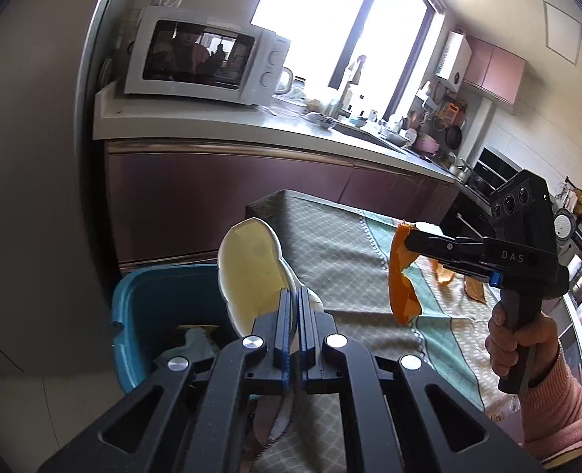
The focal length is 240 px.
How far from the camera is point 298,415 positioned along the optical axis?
17.5 centimetres

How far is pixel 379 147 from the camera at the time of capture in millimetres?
953

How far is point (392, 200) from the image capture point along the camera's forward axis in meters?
1.121

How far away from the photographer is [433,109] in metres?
1.680

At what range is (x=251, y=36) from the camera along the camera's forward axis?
479 mm

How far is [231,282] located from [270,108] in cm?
76.8

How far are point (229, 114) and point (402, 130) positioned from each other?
1711 mm

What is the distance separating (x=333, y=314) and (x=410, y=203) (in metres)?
1.268

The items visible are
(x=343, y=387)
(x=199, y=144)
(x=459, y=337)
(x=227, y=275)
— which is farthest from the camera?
(x=199, y=144)

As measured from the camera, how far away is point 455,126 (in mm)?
1834

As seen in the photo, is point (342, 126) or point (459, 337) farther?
point (342, 126)

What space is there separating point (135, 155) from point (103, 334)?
49.4 cm

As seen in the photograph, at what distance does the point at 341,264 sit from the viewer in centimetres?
33.6

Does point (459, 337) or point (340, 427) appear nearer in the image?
point (340, 427)

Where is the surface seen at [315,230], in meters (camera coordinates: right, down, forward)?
(0.038, -0.010, 0.384)

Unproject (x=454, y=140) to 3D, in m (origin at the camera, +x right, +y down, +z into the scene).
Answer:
(1.648, -0.954, 1.880)

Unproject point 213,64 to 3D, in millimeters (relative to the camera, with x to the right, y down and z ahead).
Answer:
(-207, -455, 499)

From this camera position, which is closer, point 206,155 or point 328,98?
point 206,155

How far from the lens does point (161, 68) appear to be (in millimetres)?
435

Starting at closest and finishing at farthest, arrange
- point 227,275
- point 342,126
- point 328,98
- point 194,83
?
point 227,275 < point 194,83 < point 328,98 < point 342,126

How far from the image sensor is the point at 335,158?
2.310 feet

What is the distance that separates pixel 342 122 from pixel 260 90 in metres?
0.761

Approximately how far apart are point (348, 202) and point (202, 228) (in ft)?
1.819
